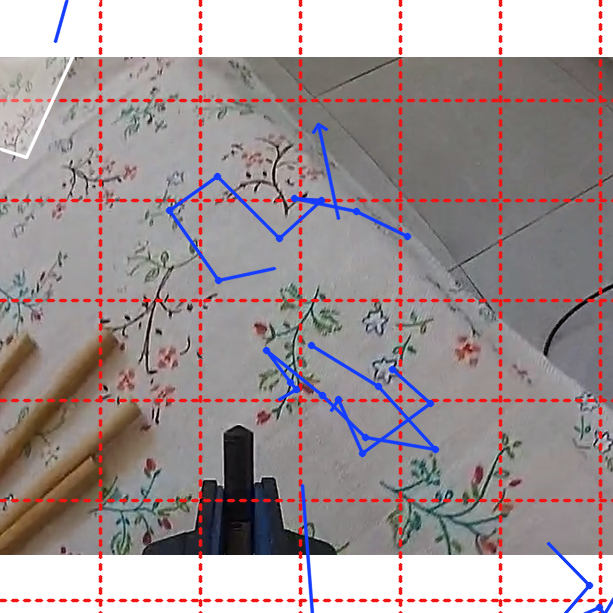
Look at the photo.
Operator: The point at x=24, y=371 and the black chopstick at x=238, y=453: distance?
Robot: 15.6 centimetres.
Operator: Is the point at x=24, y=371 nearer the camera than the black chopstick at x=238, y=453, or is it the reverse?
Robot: The black chopstick at x=238, y=453.
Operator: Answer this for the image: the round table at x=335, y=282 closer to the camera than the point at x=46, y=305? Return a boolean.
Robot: True
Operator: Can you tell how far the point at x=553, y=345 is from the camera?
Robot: 43.0 centimetres.
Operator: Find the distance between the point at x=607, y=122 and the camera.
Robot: 52.1 centimetres.
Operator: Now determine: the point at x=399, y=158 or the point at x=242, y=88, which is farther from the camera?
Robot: The point at x=399, y=158.
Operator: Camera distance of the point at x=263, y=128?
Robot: 25.5 centimetres.
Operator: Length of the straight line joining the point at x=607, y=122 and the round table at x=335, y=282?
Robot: 51.7 centimetres.
